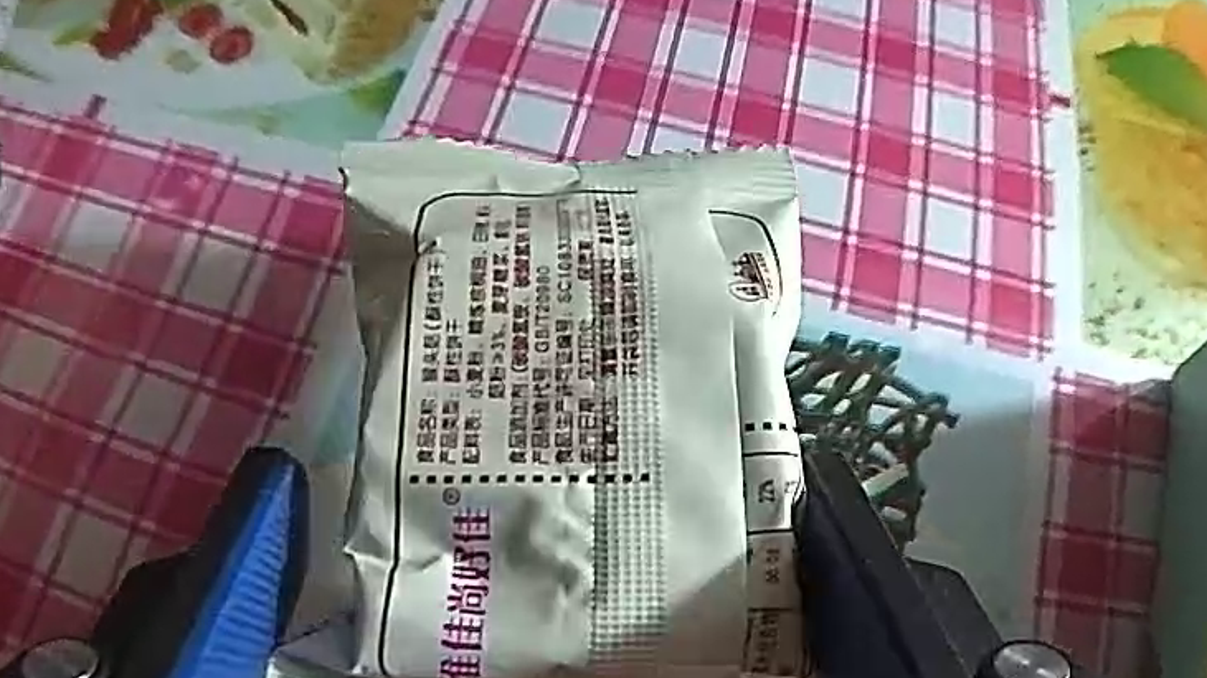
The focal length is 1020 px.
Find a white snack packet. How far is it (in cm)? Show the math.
Location: (575, 485)
Opposite edges: (360, 422), (790, 422)
Size in the image = 790 - 360 = 430 px
Actual size ≈ 4.9 cm
Distance from the camera = focal length × actual size / size in the image = 1020 × 4.9 / 430 = 11.6 cm
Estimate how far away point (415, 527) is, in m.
0.107
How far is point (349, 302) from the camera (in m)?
0.167
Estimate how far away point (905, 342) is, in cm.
16.4
